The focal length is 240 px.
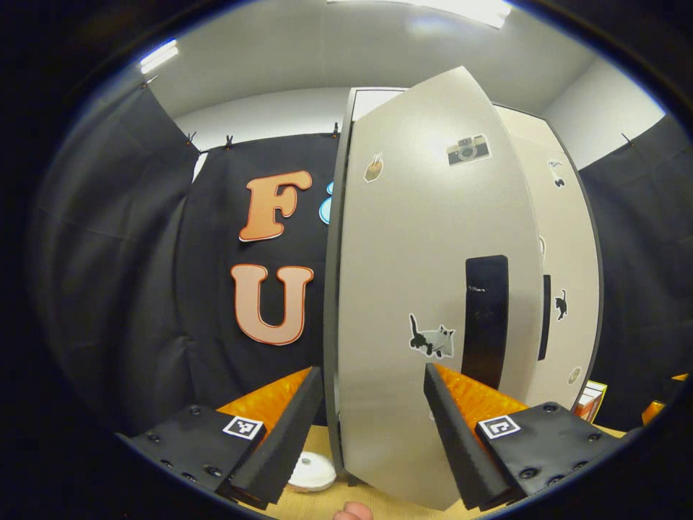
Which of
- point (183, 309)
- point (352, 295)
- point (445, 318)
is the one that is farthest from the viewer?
point (183, 309)

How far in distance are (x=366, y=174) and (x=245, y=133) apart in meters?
1.063

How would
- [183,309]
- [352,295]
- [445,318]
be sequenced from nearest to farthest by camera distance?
[445,318], [352,295], [183,309]

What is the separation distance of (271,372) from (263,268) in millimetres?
447

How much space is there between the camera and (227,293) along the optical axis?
2.603ft

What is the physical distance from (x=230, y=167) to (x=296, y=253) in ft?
1.922

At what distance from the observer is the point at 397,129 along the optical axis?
0.298 metres

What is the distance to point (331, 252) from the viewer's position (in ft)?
1.103

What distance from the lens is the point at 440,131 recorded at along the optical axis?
24.5 cm

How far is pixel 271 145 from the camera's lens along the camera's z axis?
912 mm

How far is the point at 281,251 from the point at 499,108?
83.5cm

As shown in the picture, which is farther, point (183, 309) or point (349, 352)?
point (183, 309)

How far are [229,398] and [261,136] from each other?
1400mm

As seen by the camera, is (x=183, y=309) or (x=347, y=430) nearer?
(x=347, y=430)

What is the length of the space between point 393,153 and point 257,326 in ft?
2.470

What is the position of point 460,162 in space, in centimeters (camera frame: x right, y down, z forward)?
(12.9, -13.1, 22.5)

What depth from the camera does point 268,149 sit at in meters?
0.907

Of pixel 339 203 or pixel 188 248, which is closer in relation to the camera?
pixel 339 203

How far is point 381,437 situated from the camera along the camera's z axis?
244mm

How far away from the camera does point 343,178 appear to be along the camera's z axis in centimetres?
35.3

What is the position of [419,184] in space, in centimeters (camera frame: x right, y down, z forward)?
(8.9, -10.7, 26.2)

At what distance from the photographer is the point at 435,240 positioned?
0.792ft

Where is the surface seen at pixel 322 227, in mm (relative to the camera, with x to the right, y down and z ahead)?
(-86, -128, 803)
